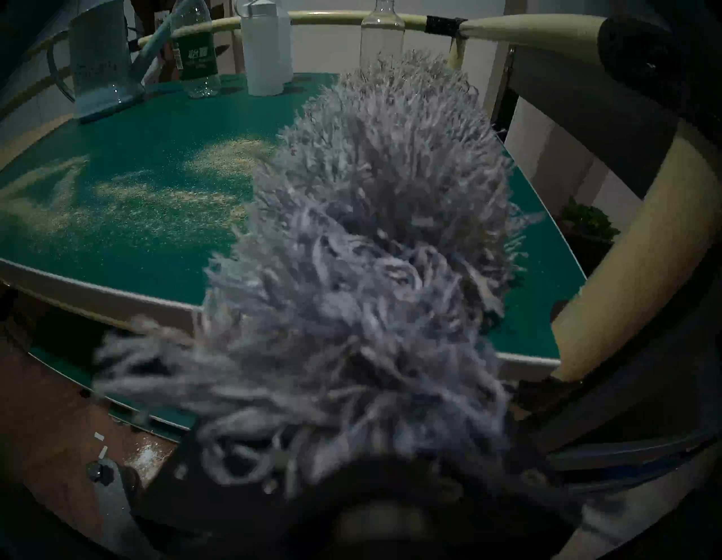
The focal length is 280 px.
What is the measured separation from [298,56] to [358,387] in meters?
1.714

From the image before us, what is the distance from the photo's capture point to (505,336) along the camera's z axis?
4.01 inches

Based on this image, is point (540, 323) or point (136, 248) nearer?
point (540, 323)

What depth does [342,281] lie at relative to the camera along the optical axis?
75mm

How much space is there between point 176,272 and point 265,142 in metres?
0.163

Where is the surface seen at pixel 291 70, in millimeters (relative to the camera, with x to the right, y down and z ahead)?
(-113, -362, 432)

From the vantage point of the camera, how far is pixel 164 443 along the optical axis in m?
0.703

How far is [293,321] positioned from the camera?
7.0 centimetres

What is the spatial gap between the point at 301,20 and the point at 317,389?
24.99 inches

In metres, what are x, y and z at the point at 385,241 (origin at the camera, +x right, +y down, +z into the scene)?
(0.009, -0.011, 0.081)

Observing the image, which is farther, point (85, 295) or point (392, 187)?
point (85, 295)

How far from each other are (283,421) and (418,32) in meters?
1.466

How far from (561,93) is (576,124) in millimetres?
35

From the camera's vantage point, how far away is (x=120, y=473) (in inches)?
21.84

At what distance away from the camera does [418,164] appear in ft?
0.282

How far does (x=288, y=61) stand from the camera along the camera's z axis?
418mm

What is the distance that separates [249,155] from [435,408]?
226mm

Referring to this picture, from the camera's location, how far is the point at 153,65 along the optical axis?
1.135 m

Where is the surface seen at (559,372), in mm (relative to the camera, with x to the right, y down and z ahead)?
(79, 36, 97)

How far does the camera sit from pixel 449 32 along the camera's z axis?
411mm

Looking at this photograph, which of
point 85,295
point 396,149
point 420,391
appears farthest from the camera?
point 85,295

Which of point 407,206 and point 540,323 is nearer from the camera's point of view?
point 407,206

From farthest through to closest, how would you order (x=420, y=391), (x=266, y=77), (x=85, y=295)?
(x=266, y=77), (x=85, y=295), (x=420, y=391)
